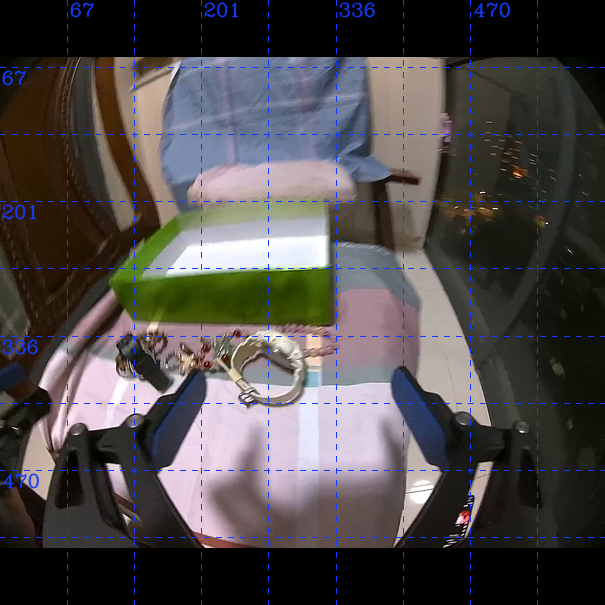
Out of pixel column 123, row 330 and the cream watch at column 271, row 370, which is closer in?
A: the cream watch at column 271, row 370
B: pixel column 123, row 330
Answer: A
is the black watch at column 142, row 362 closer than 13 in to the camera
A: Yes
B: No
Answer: A
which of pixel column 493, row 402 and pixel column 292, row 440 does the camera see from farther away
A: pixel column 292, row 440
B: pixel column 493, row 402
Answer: B
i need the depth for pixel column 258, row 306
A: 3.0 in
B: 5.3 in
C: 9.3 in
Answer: C
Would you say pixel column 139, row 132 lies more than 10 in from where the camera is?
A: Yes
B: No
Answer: A
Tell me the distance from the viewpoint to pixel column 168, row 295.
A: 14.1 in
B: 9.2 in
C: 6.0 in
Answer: B
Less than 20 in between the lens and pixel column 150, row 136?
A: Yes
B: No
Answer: B
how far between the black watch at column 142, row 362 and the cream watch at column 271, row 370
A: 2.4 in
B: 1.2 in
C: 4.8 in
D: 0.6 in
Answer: C
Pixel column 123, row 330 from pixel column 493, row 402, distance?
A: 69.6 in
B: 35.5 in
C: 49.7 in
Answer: B
